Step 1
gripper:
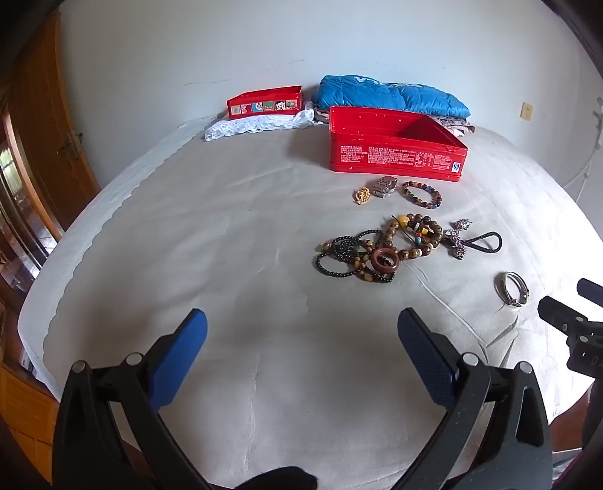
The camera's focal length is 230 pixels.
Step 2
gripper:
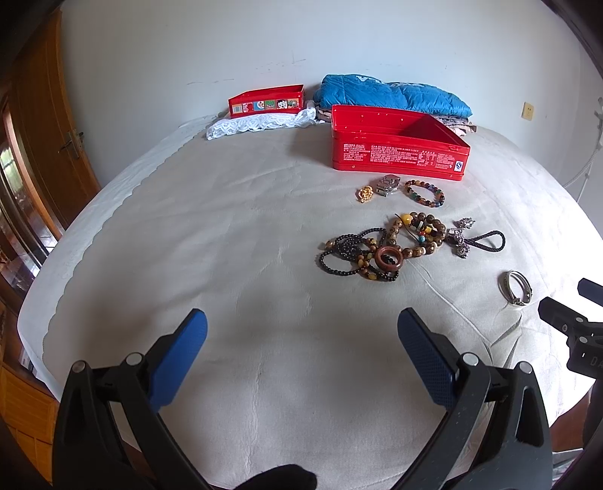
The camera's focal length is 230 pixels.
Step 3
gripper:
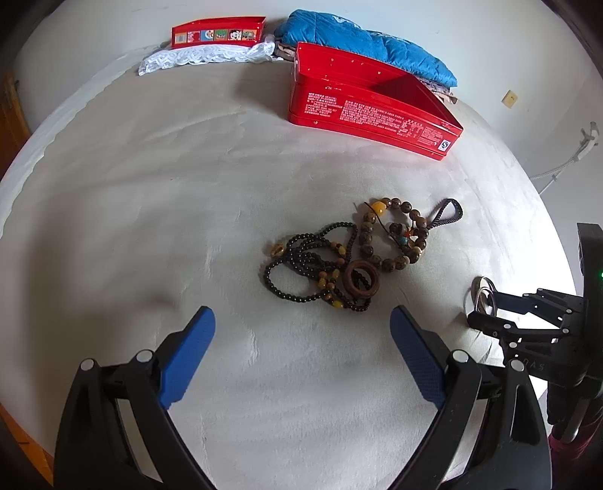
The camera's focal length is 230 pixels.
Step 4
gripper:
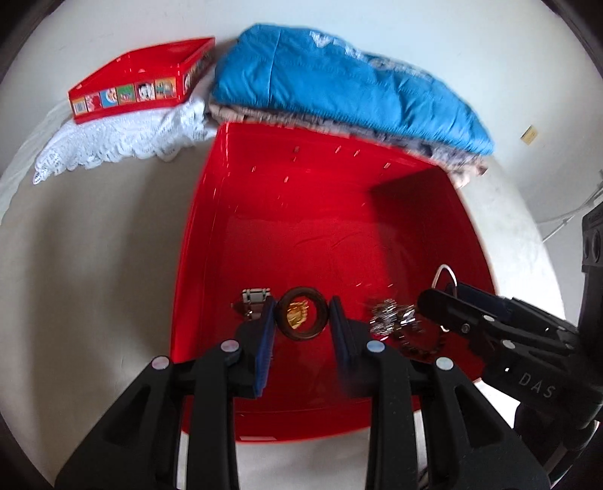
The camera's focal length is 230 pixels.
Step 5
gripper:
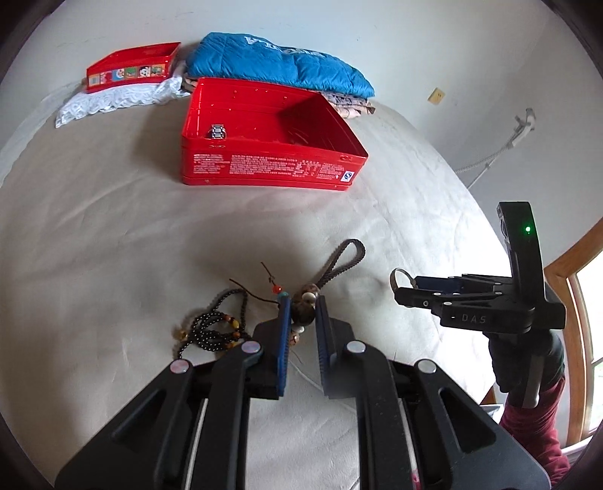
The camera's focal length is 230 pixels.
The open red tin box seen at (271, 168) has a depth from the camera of 271 millimetres.
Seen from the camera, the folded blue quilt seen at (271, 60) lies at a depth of 389 millimetres.
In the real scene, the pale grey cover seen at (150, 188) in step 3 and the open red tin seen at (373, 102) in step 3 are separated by 256 millimetres, point to point.
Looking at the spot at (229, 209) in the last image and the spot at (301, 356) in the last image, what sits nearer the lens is the spot at (301, 356) in the last image.
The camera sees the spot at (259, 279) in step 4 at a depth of 186 millimetres.
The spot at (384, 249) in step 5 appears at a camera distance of 305 millimetres.
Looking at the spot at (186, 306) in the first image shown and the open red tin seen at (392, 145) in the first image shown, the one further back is the open red tin seen at (392, 145) in the first image shown.
